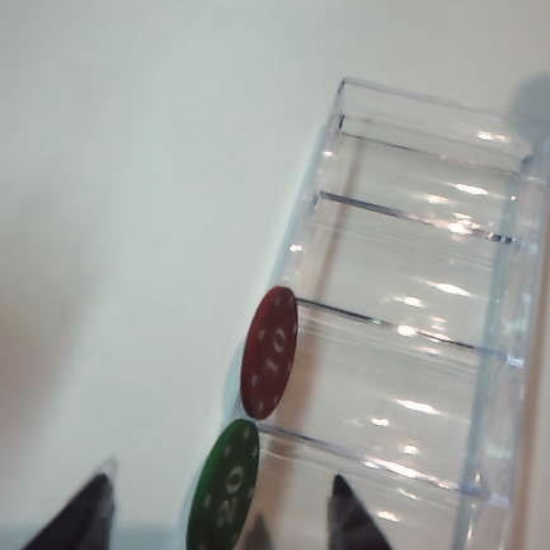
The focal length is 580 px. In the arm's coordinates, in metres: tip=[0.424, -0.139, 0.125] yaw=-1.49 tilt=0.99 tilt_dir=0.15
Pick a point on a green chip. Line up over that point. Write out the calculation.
Green chip: pixel (220, 505)
Where the gripper would land: (269, 528)
Offset right in the picture ≈ -0.009 m
Offset up in the picture ≈ 0.004 m
Picture right, in the arm's axes = (cos(yaw), sin(yaw)) = (cos(-1.49), sin(-1.49)) = (0.081, -0.997)
Picture up, in the arm's axes = (-sin(yaw), cos(yaw)) = (0.997, 0.081)
Move = offset right × picture right + offset up × picture up = -0.009 × (0.081, -0.997) + 0.004 × (0.997, 0.081) = (0.003, 0.009) m
New position = tip + move = (0.424, -0.139) + (0.003, 0.009) = (0.427, -0.130) m
Distance to move = √(0.003² + 0.009²) = 0.009 m
Lined up before moving (within 0.02 m)? 0.009 < 0.02, so yes
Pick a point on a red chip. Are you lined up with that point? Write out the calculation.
Red chip: pixel (273, 327)
Where the gripper would land: (269, 528)
Offset right in the picture ≈ 0.004 m
Offset up in the picture ≈ 0.049 m
Picture right, in the arm's axes = (cos(yaw), sin(yaw)) = (cos(-1.49), sin(-1.49)) = (0.081, -0.997)
Picture up, in the arm's axes = (-sin(yaw), cos(yaw)) = (0.997, 0.081)
Move = offset right × picture right + offset up × picture up = 0.004 × (0.081, -0.997) + 0.049 × (0.997, 0.081) = (0.049, 0.000) m
New position = tip + move = (0.424, -0.139) + (0.049, 0.000) = (0.473, -0.139) m
Distance to move = √(0.049² + 0.000²) = 0.049 m
Lined up (within 0.02 m)? 0.049 ≥ 0.02, so no
